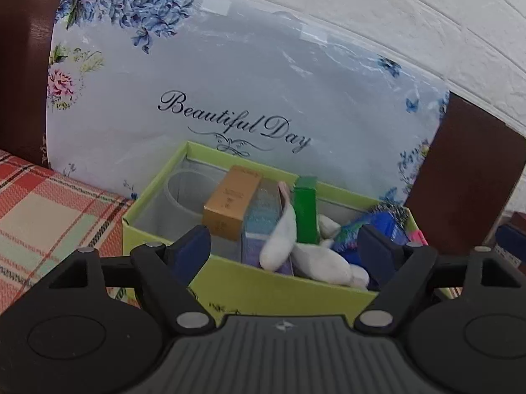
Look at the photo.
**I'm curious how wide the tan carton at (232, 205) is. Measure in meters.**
0.031m

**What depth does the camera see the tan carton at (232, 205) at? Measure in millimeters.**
234mm

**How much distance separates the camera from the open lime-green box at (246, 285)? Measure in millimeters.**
205mm

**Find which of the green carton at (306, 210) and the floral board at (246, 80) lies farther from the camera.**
the floral board

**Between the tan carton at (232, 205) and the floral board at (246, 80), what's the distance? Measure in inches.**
5.7in

